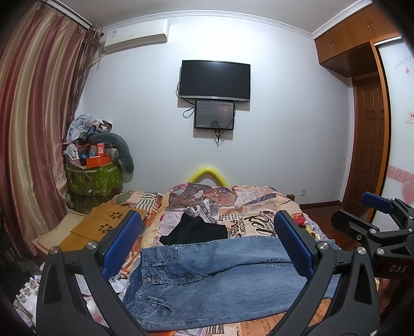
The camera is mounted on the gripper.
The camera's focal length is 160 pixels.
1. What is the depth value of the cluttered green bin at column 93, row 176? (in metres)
Depth: 1.238 metres.
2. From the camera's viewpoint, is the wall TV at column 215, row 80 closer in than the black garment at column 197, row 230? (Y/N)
N.
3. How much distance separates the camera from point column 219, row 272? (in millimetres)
I'd say 380 millimetres.
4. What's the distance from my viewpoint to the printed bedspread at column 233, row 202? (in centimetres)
Roughly 91.8 centimetres.
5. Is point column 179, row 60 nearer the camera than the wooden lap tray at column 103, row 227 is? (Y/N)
N.
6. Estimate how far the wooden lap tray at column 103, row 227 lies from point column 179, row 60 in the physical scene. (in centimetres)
172.9 centimetres
